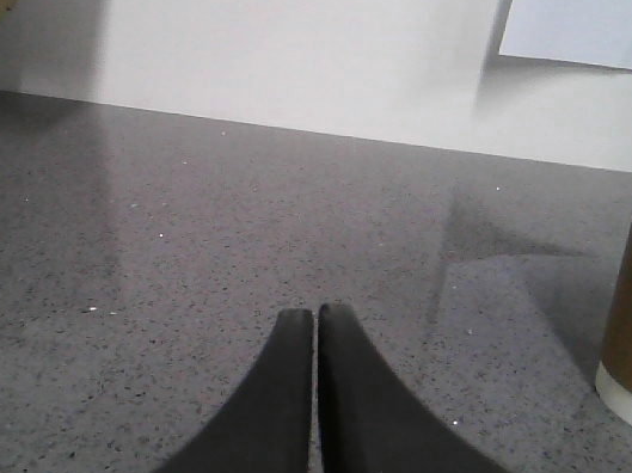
Of the two, the spot at pixel 75,47 and the spot at pixel 262,312, the one nearest the camera is the spot at pixel 262,312.
The spot at pixel 26,212 has a depth from the camera of 0.412 m.
The range from the camera to the spot at pixel 372,250 is 0.426 m.
As the crow flies, the spot at pixel 167,382 to the spot at pixel 75,47 is 0.519 m.
